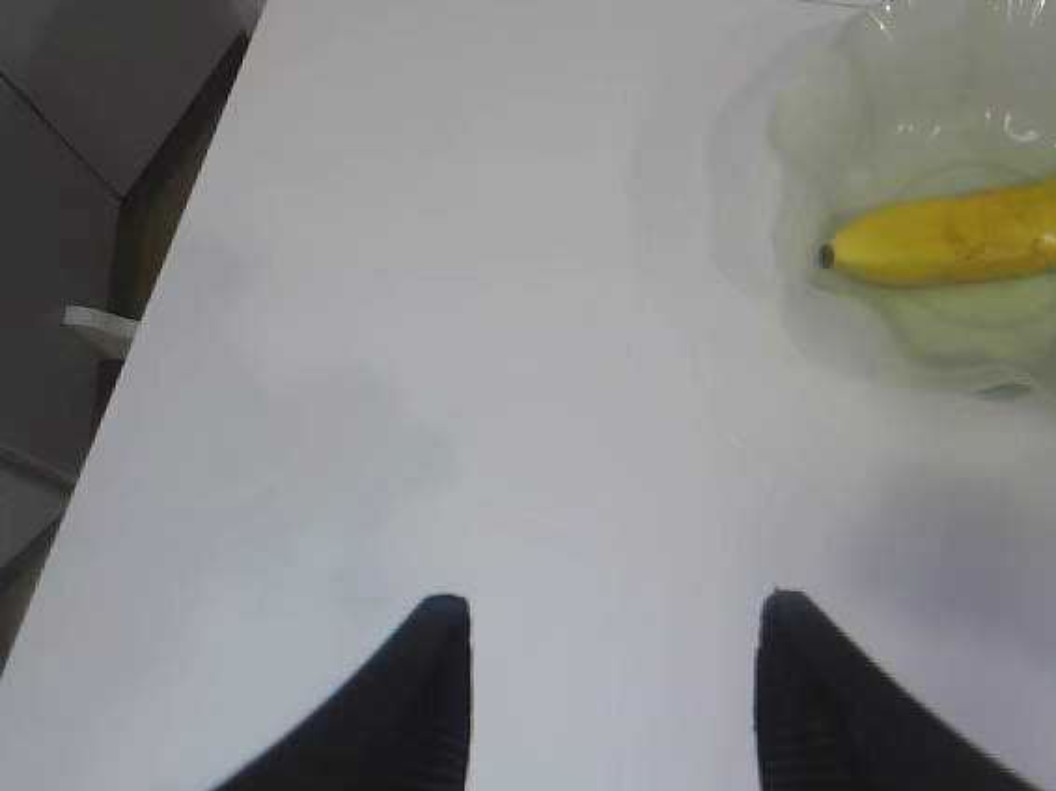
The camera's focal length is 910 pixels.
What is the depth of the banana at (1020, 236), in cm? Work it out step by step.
True size ~ 3.9 cm
Edge pixels: (1010, 188), (1028, 273)
Size in pixels = sqrt((1028 - 1010)**2 + (273 - 188)**2) = 87 px
Depth = focal length * true size / size in pixels = 910 * 3.9 / 87 = 40.8 cm
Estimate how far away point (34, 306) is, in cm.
108.2
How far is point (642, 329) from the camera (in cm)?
43.4
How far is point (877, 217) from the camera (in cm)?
40.4
